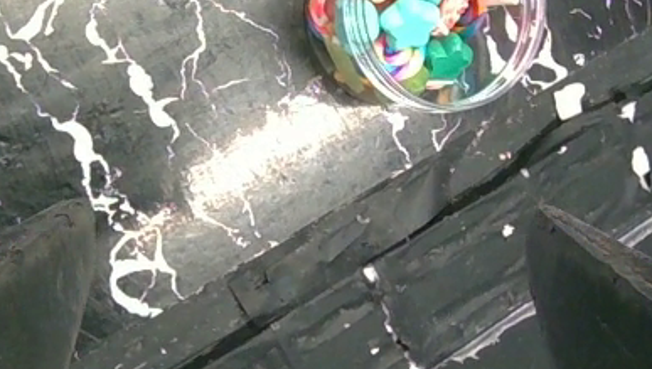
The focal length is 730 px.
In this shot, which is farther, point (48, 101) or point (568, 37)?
point (568, 37)

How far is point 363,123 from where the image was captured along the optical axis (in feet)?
1.098

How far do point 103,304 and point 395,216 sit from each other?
0.139 metres

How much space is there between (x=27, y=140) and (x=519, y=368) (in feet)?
0.857

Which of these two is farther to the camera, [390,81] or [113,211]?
[113,211]

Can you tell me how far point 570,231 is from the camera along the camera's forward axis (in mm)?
130

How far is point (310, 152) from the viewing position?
0.327 metres

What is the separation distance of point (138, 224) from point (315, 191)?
3.11 inches

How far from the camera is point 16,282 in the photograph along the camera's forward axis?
0.372 ft

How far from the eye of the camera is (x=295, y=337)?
340 millimetres

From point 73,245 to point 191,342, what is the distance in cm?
19.5

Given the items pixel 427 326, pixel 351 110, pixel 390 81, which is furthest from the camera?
pixel 427 326

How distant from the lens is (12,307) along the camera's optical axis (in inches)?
4.41

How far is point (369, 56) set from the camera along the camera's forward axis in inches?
10.61

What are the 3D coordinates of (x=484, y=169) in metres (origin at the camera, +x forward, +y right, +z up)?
(0.370, 0.080, 0.008)

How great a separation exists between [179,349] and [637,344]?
0.829ft

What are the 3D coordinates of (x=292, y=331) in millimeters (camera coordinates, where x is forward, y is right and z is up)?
(339, -15, -67)

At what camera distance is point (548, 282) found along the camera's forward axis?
140mm

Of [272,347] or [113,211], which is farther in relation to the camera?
[272,347]

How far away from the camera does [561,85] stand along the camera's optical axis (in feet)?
1.230

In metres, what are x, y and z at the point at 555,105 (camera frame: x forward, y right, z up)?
(0.378, 0.119, 0.042)

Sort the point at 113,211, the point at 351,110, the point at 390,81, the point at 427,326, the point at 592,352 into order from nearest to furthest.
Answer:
the point at 592,352, the point at 390,81, the point at 113,211, the point at 351,110, the point at 427,326

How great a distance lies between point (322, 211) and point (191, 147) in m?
0.067
